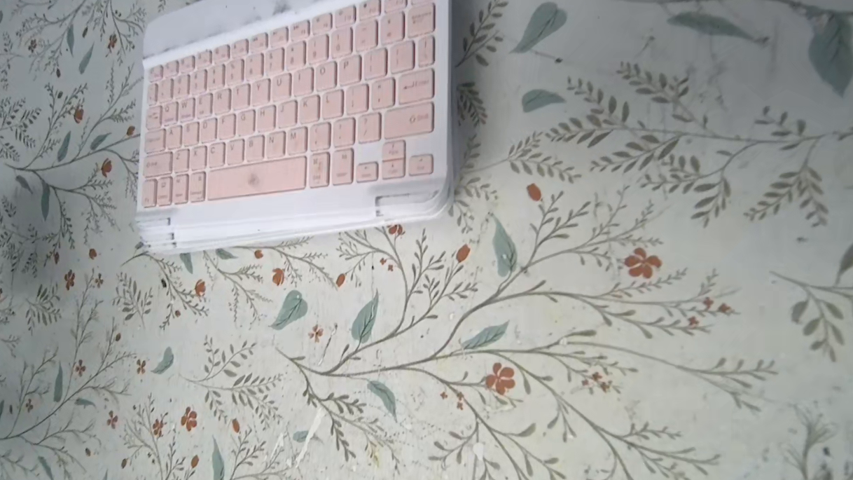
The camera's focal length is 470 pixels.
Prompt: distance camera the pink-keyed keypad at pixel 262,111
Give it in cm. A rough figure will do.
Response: about 32 cm

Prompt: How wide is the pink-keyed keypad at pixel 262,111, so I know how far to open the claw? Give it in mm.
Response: about 106 mm

